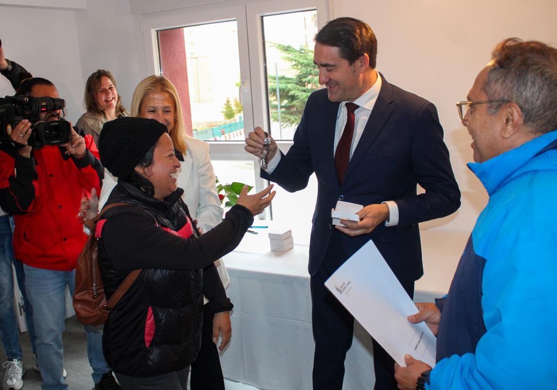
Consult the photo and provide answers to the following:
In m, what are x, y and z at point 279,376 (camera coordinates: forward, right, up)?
(2.72, 0.01, -0.98)

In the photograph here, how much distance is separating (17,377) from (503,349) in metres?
2.89

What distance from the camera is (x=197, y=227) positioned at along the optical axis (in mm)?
1987

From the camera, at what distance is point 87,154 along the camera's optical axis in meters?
2.50

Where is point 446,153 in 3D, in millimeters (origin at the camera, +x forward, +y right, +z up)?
(1896, 631, 155)

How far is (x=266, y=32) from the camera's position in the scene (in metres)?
3.55

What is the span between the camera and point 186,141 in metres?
2.33

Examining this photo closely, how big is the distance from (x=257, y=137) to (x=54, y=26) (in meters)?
2.76

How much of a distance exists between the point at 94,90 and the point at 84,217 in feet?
6.14

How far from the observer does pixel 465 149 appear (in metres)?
2.99

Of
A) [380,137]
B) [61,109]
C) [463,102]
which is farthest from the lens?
[61,109]

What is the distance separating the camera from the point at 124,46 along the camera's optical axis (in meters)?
4.03

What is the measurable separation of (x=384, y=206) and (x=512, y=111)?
0.86m

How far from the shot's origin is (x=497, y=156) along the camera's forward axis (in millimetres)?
1023

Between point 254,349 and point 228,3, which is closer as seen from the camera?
point 254,349

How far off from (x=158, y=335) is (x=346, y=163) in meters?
0.94

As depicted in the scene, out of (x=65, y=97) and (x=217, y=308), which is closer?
(x=217, y=308)

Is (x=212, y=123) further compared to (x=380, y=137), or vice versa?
(x=212, y=123)

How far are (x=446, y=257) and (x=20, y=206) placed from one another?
214cm

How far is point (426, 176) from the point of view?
188cm

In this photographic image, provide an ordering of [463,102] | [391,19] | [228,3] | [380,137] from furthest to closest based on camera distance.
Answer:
[228,3] > [391,19] > [380,137] > [463,102]

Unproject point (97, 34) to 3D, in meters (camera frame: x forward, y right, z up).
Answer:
(4.04, -1.45, 1.28)

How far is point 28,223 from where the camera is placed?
249 cm
